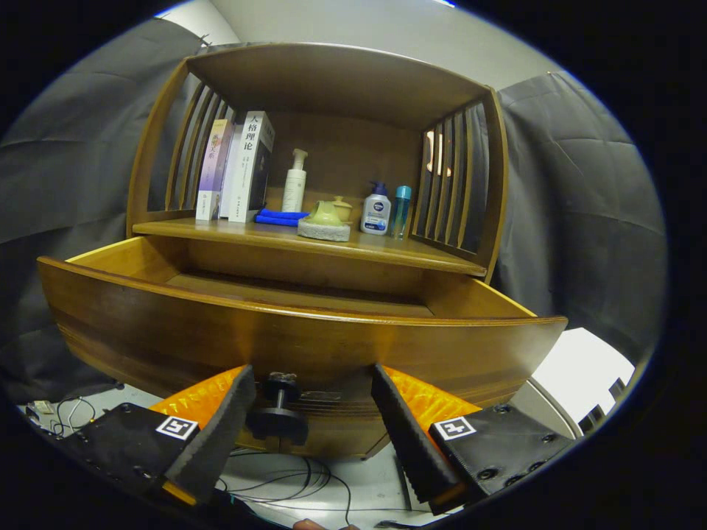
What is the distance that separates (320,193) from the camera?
591mm

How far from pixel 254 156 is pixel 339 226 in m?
0.24

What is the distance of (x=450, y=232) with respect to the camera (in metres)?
0.47

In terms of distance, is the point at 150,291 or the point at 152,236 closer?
the point at 150,291

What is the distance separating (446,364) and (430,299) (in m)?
0.30

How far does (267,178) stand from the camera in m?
0.53

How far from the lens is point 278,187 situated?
56.7cm

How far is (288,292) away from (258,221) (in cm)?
16.7

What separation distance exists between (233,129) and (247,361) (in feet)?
1.58

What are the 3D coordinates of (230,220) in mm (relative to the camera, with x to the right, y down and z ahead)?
(-222, -97, 396)

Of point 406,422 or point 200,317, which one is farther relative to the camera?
point 200,317

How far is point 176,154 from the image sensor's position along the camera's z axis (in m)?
0.30

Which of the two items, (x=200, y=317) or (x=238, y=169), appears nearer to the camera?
(x=200, y=317)

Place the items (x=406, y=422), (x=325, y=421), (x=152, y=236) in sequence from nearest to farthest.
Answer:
(x=406, y=422) < (x=325, y=421) < (x=152, y=236)

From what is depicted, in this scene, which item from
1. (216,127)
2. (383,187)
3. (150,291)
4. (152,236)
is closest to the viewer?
(150,291)

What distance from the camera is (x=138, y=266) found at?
0.775 ft

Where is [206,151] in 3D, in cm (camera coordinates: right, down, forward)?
(-26.1, -25.1, 34.1)

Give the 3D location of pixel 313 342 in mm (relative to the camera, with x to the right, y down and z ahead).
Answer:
(-21, 49, 124)

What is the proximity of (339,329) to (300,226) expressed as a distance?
0.23 metres

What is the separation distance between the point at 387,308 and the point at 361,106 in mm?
533

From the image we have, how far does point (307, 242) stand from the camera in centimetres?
28.3

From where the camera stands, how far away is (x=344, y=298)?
418mm

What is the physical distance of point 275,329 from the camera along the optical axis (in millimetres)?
119
